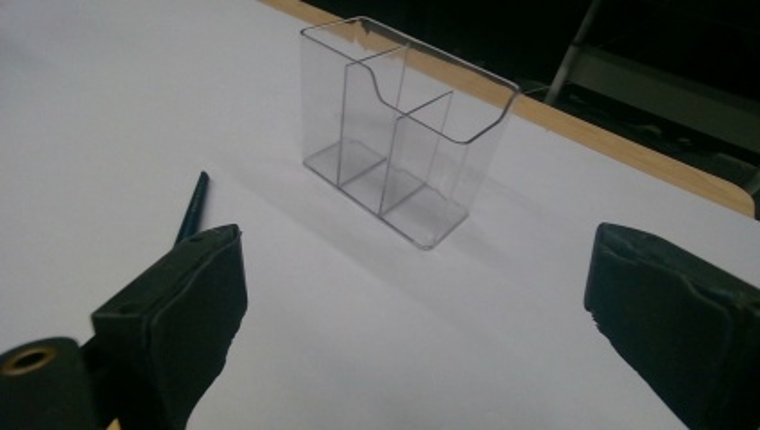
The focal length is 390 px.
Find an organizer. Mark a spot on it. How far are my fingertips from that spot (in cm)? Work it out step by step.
Where the fingertips would meet: at (410, 237), depth ≈ 11.2 cm
Organizer: at (436, 138), depth ≈ 20.8 cm
Ahead = object depth - fingertip depth = 20.8 - 11.2 = 9.6 cm
Right of the fingertips ≈ 2.2 cm
Down from the fingertips ≈ -4.7 cm
Distance = √(ahead² + right² + down²) = √(9.6² + 2.2² + (-4.7)²) = 10.9 cm
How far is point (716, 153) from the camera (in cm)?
179.2
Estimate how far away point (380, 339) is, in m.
0.213
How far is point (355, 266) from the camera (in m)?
0.246
